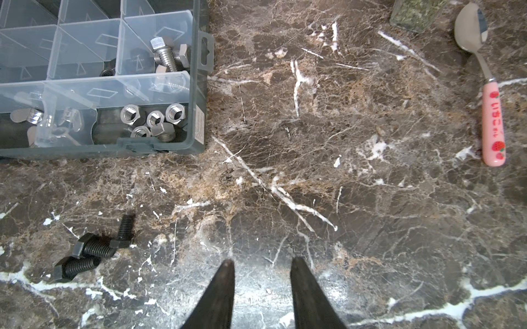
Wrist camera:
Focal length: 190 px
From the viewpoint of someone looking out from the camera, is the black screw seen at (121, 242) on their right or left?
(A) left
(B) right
A
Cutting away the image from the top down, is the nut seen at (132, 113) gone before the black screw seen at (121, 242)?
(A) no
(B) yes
B
